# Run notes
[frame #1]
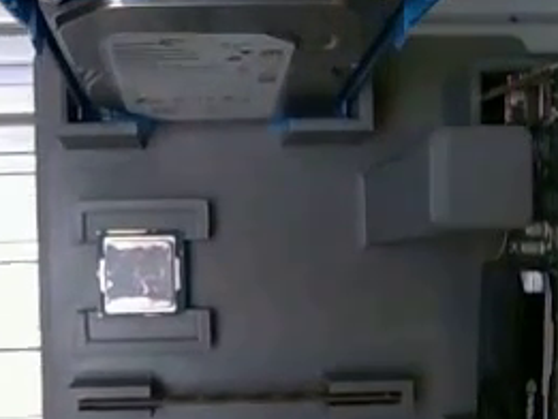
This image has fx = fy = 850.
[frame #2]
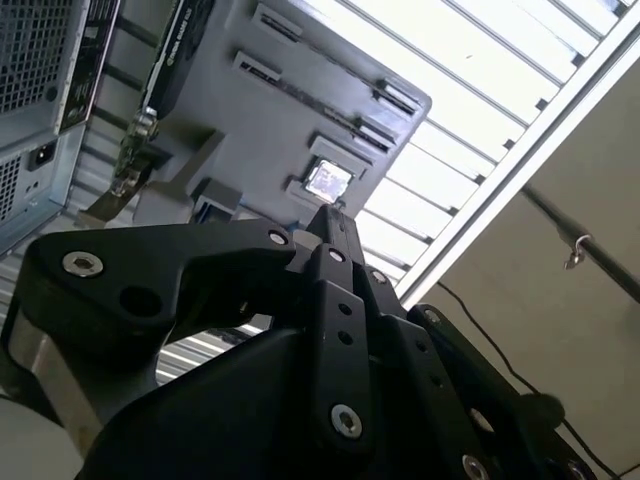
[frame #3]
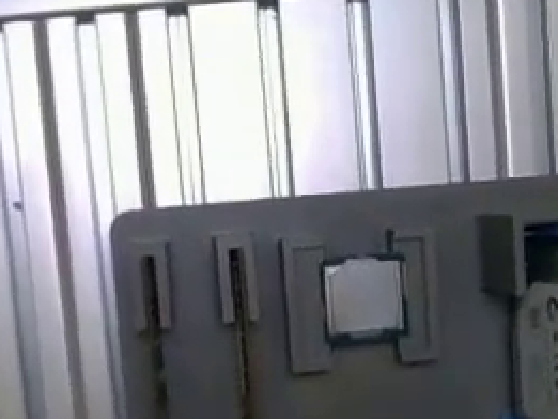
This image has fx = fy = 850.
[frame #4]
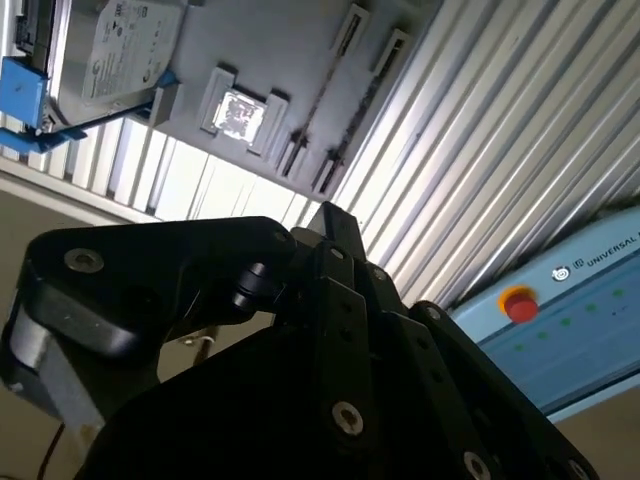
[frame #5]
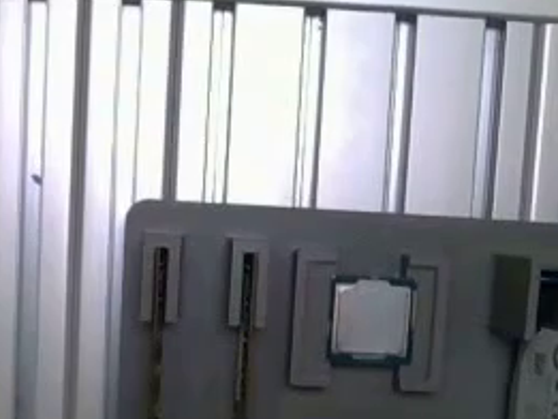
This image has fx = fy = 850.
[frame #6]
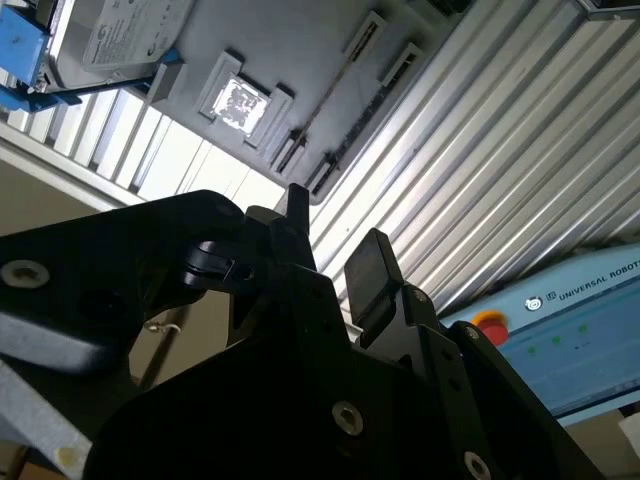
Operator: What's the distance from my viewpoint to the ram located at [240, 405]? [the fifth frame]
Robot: 357mm
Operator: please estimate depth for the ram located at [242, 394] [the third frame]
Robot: 362mm
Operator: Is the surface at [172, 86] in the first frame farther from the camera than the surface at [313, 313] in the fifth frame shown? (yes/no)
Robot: no
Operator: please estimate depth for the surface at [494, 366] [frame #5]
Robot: 374mm
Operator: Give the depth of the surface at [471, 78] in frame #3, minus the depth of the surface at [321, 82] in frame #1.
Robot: 78mm
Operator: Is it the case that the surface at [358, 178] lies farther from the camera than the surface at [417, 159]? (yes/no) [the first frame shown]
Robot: yes
